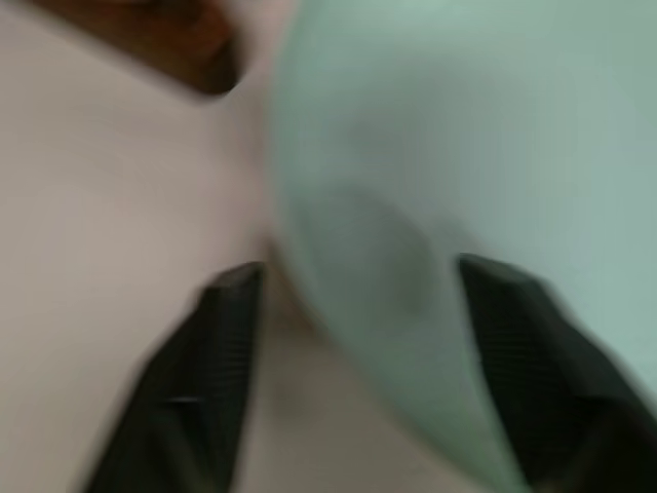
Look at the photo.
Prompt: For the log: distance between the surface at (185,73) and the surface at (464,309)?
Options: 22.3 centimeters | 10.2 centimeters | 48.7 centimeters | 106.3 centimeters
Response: 10.2 centimeters

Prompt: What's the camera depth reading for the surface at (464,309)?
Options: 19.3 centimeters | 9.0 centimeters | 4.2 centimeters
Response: 9.0 centimeters

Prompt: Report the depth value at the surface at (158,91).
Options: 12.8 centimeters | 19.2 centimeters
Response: 12.8 centimeters

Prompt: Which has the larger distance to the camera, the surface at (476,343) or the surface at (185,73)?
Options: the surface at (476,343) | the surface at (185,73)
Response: the surface at (185,73)

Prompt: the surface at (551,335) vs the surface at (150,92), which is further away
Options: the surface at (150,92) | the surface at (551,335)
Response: the surface at (150,92)

